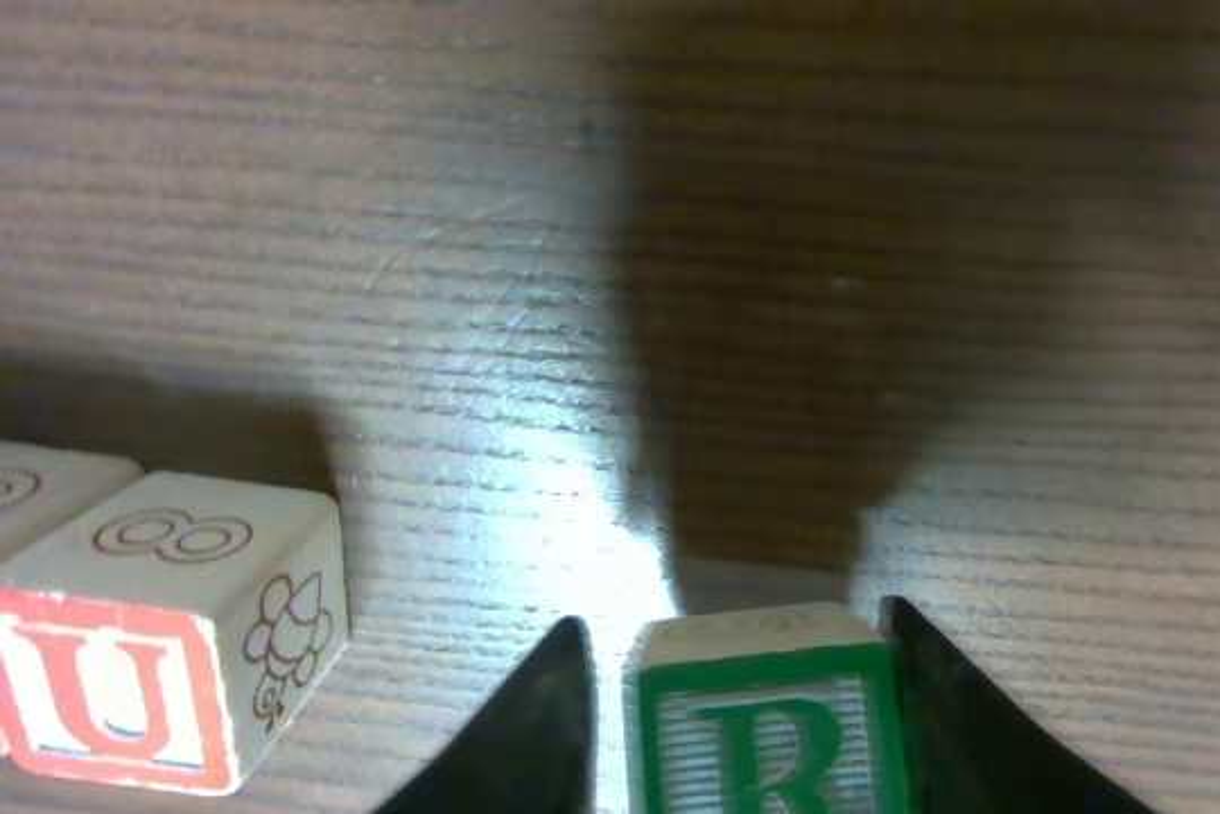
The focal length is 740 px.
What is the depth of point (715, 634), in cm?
8.8
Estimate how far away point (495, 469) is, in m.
0.111
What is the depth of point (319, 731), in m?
0.132
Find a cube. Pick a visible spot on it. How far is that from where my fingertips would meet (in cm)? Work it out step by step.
Where the fingertips would meet: pixel (714, 672), depth: about 9.5 cm
Cube: pixel (771, 735), depth: about 7.9 cm
Ahead = object depth - fingertip depth = 7.9 - 9.5 = -1.6 cm
Right of the fingertips: about 0.6 cm
Down from the fingertips: about 0.1 cm
Distance = sqrt(ahead^2 + right^2 + down^2) = sqrt((-1.6)^2 + 0.6^2 + 0.1^2) = 1.7 cm
